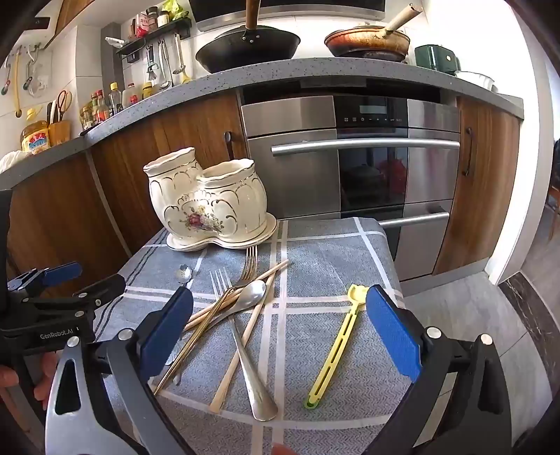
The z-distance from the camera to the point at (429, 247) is 600 mm.
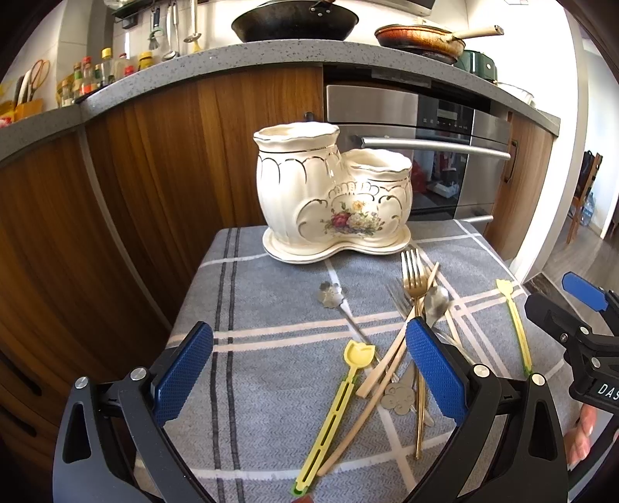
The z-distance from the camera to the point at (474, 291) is 234 mm.
